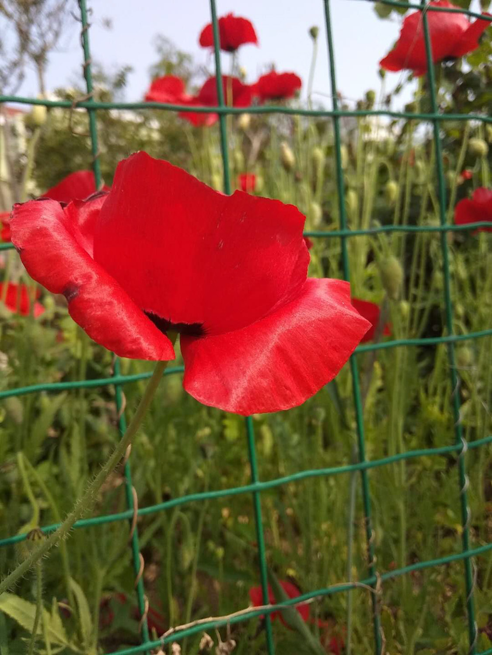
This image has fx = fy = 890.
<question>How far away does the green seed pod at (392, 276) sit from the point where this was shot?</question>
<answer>Around 40.9 centimetres.</answer>
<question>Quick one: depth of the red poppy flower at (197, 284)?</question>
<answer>The depth is 22.1 centimetres.</answer>
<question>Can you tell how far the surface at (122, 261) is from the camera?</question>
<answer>It's 21.7 centimetres away.</answer>
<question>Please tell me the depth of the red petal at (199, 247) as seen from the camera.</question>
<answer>21.9 centimetres, roughly.</answer>
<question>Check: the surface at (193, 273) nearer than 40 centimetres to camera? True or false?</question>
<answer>true</answer>
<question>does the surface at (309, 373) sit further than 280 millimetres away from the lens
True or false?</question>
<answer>false</answer>
